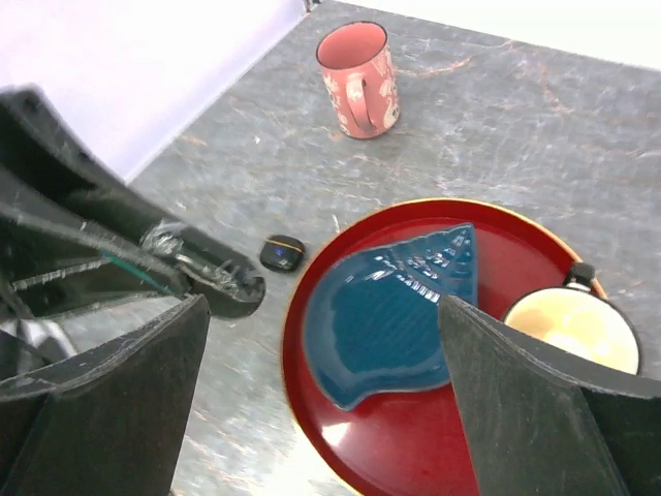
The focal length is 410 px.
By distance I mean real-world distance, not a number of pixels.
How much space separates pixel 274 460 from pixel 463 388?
1.035ft

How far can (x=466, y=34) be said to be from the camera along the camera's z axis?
0.60 metres

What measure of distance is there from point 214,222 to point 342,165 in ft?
0.62

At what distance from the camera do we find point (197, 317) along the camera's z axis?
0.14 m

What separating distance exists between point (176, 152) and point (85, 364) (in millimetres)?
627

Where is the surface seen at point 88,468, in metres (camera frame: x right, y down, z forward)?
(-0.045, 0.041, 0.074)

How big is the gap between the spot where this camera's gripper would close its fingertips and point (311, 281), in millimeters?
292

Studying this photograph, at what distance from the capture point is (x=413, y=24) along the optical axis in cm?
65.0

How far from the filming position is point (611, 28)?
0.51 m

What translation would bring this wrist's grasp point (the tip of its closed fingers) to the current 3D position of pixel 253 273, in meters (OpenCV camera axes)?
(-0.036, -0.008, 0.055)

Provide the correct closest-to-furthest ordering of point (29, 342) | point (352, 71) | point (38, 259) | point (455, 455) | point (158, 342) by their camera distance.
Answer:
point (158, 342) < point (38, 259) < point (455, 455) < point (352, 71) < point (29, 342)

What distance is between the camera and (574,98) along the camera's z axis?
19.32 inches

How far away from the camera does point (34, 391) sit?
6.7cm

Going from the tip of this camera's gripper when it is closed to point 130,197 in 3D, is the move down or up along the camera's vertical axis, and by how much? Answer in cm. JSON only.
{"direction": "up", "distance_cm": 4.7}

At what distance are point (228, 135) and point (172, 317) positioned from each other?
0.57m

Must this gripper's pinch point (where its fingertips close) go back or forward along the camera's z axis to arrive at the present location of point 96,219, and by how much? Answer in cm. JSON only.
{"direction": "forward", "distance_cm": 6.3}

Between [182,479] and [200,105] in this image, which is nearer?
[182,479]

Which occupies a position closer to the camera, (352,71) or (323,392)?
(323,392)

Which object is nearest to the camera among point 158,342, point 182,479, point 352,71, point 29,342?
point 158,342

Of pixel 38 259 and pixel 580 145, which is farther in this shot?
pixel 580 145

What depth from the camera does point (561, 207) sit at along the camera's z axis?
426 millimetres

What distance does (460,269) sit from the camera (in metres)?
0.39

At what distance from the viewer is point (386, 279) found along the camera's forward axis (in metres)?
0.41

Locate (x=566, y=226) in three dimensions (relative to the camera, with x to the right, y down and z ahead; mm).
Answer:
(246, -23, 414)

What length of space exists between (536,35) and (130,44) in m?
0.61

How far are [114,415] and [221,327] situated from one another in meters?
0.40

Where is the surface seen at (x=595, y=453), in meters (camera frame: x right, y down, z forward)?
(0.042, 0.032, 0.063)
